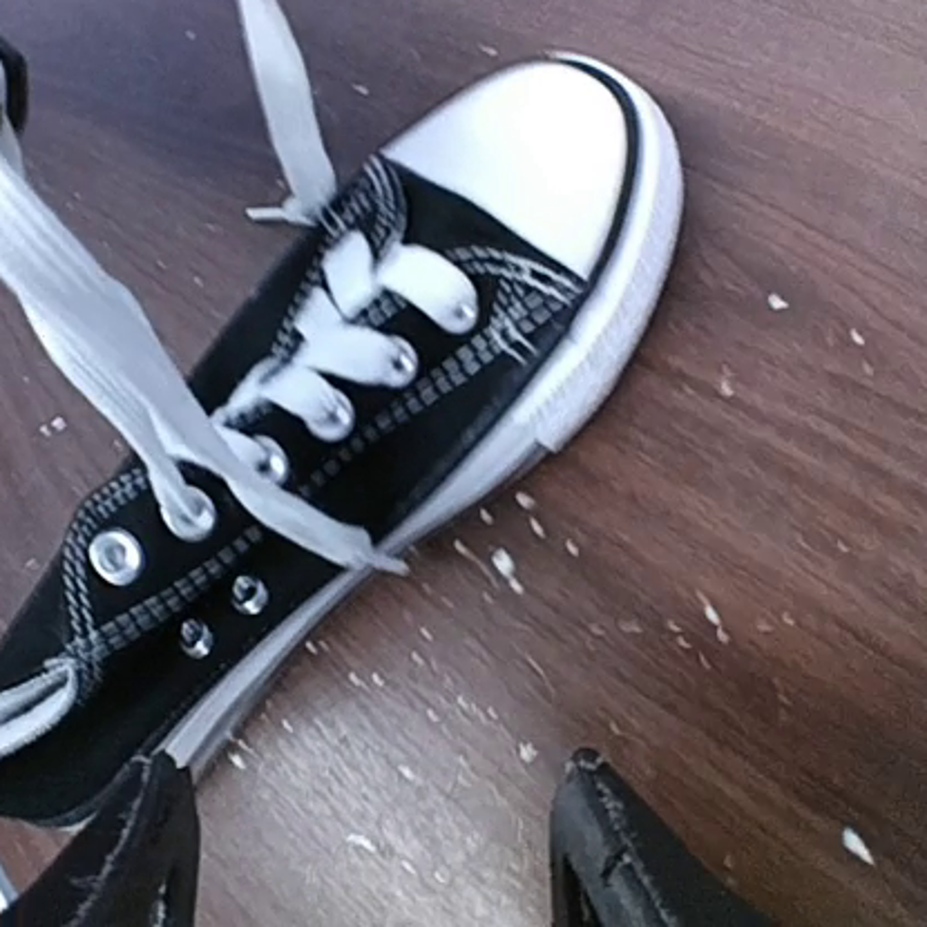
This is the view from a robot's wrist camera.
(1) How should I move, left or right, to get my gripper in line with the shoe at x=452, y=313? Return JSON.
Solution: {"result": "right"}
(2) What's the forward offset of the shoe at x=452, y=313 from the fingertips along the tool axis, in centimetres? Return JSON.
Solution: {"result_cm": 7.9}
